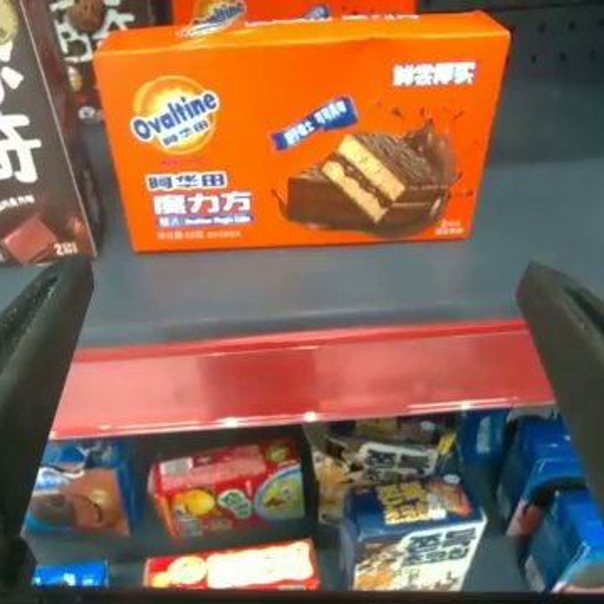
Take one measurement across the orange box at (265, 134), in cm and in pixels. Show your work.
True size ≈ 17.2 cm
Edge pixels: (111, 142), (490, 124)
Apparent size = √((490 - 111)² + (142 - 124)²) = 379 px
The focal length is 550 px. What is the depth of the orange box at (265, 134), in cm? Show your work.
Distance = focal length · true size / apparent size = 550 · 17.2 / 379 = 25.0 cm
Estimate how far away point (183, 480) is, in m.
0.545
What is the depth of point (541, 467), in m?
0.518
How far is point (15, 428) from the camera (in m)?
0.087
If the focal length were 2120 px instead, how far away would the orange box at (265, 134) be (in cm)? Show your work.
Distance = focal length · true size / apparent size = 2120 · 17.2 / 379 = 96.2 cm
